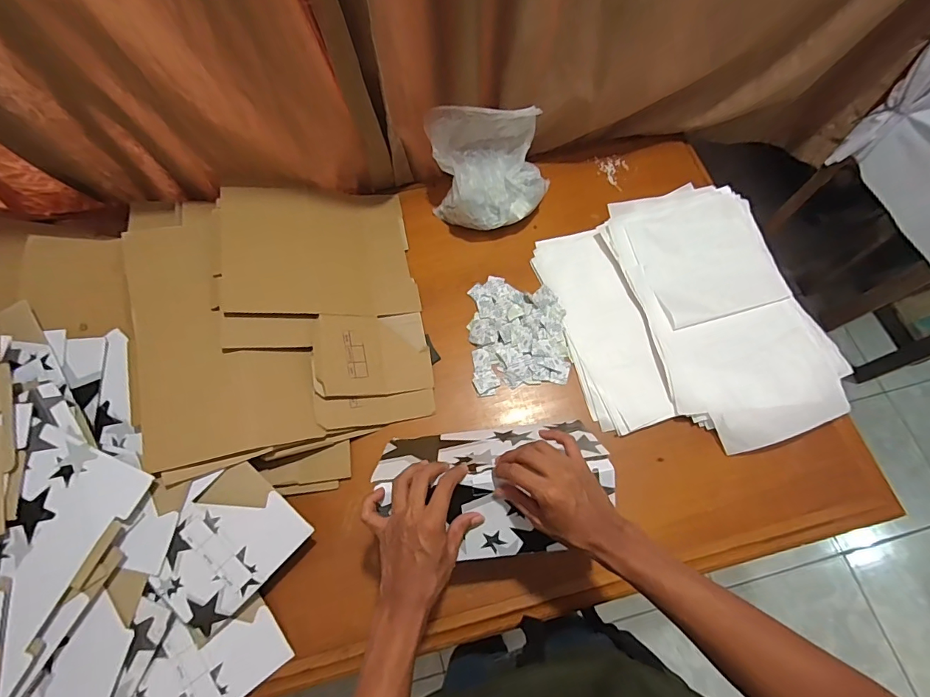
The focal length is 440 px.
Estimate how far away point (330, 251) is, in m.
0.752
